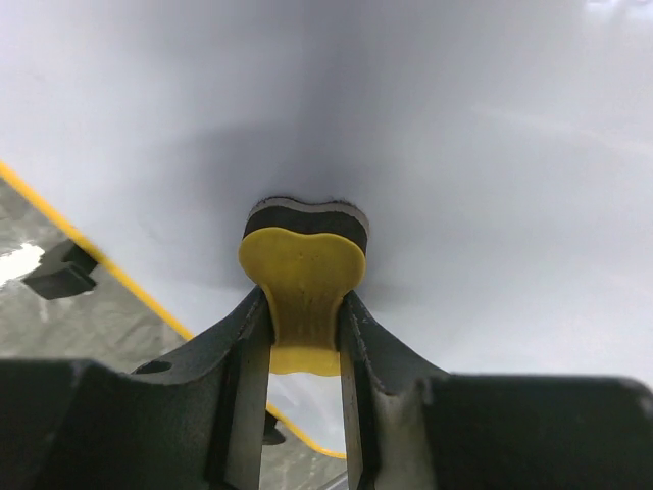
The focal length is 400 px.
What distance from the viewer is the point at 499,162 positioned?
0.125m

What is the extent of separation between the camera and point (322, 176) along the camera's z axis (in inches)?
5.10

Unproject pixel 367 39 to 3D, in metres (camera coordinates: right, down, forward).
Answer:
(0.012, -0.058, 0.111)

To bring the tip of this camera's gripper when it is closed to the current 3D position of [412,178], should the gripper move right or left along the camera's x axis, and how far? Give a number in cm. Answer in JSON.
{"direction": "right", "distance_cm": 3.4}

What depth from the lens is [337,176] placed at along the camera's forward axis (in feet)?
0.424

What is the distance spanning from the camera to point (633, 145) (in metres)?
0.117

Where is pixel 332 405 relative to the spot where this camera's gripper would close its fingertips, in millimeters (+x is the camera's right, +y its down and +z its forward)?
(10, 75, 84)

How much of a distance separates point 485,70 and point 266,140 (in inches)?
2.63

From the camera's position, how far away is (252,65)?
11.6 centimetres

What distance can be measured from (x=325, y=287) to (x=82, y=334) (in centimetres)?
14.2

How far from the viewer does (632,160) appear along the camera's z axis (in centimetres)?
11.9

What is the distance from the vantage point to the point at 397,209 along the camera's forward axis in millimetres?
135

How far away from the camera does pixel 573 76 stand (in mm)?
110

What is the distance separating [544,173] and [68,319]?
0.210 m

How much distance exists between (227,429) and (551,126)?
0.389 feet

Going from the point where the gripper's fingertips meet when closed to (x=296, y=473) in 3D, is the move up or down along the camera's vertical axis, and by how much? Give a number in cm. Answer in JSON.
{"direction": "down", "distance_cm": 16.0}

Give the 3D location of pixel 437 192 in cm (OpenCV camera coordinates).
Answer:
(3.7, -1.8, 13.1)

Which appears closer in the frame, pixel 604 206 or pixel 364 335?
pixel 364 335

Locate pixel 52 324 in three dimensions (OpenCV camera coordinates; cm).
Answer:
(-12.9, 3.6, 18.6)

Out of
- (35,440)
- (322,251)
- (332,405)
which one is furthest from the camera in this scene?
(332,405)

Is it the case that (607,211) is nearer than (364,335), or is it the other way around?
(364,335)

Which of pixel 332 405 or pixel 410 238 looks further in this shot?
pixel 332 405

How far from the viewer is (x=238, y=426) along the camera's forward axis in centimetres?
8.1

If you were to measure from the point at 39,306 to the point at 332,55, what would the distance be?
0.170 meters

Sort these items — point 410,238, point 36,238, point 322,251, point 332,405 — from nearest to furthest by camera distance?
point 322,251
point 410,238
point 36,238
point 332,405

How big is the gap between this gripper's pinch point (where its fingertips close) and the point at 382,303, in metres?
0.029
